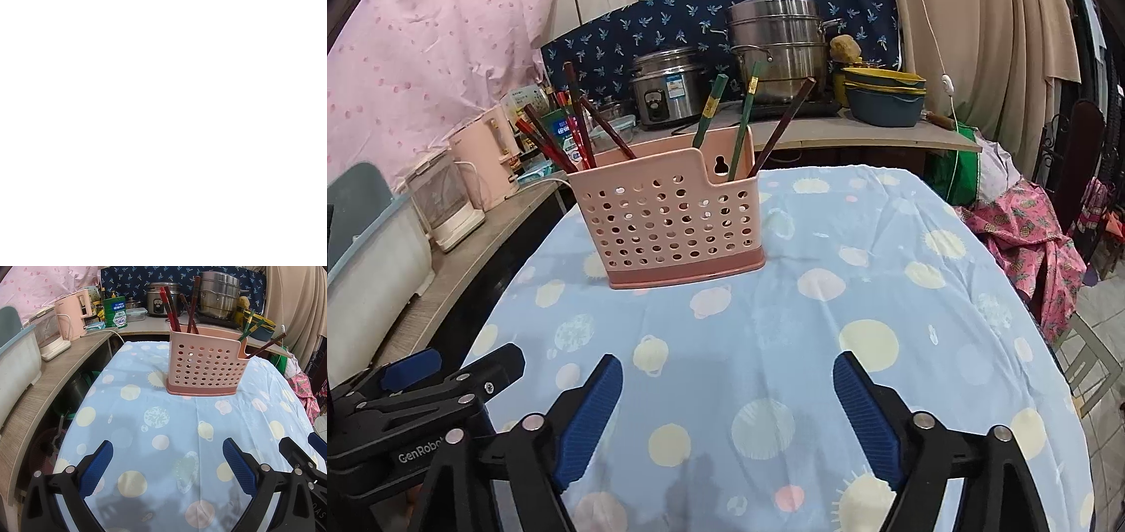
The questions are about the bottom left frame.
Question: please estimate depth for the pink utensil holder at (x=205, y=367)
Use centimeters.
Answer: Close to 26.4 cm.

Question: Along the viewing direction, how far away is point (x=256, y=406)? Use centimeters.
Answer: It's roughly 29.0 cm from the lens.

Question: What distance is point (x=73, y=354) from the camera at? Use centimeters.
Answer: Point (x=73, y=354) sits about 40.7 cm away.

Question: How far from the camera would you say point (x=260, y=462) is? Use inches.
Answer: The depth is 7.6 in.

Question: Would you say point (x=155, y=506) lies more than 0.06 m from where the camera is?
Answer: Yes.

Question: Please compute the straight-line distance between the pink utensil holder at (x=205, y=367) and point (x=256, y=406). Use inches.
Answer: About 6.9 in.

